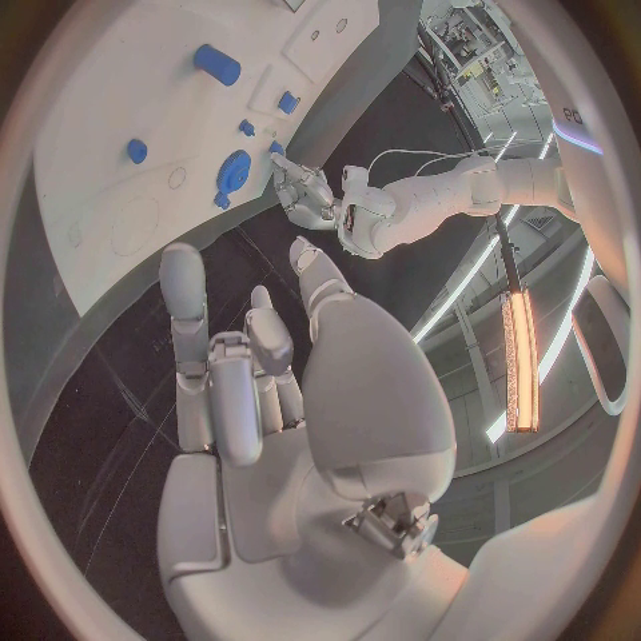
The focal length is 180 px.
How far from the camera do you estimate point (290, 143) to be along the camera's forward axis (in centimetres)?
31.3

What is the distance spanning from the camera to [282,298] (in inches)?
35.31

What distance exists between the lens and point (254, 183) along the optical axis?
0.320 m

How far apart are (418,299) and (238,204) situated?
1.237 metres

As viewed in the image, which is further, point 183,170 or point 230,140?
point 230,140

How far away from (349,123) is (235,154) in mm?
522

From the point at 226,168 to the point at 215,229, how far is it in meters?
0.138

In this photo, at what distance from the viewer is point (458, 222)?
0.957 metres

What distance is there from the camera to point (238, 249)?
0.813 metres

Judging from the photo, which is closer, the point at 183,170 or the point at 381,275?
the point at 183,170

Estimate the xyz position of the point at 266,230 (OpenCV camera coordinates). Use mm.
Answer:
(-243, -359, 845)

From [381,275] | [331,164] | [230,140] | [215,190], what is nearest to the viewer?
[230,140]

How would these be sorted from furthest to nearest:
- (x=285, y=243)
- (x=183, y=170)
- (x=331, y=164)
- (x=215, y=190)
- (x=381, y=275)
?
(x=381, y=275), (x=285, y=243), (x=331, y=164), (x=215, y=190), (x=183, y=170)

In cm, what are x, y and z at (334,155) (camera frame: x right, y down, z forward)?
(8.0, -53.5, 61.7)

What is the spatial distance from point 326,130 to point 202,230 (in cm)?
40.1

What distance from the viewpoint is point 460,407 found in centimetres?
210.6

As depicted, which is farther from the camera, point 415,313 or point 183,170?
point 415,313

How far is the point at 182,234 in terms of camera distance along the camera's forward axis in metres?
0.219

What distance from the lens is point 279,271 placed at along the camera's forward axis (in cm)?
91.6

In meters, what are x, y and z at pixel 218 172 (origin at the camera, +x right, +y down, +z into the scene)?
(-0.137, -0.166, 0.202)

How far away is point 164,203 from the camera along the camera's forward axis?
0.486ft

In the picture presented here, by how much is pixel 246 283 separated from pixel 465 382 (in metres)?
3.114

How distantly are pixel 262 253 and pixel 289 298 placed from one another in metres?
0.236
